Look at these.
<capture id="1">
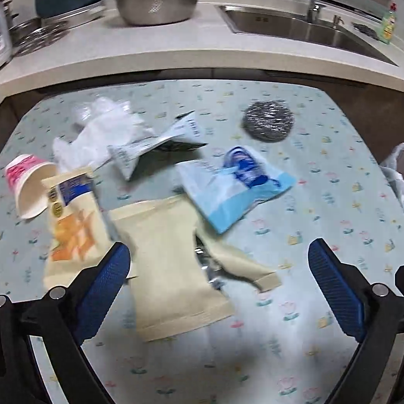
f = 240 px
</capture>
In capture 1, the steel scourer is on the right.
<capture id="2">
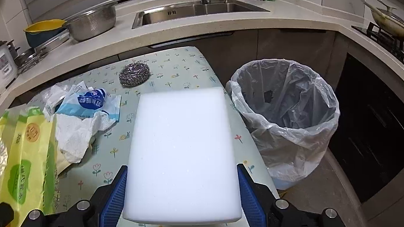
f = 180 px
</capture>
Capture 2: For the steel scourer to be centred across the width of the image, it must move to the right.
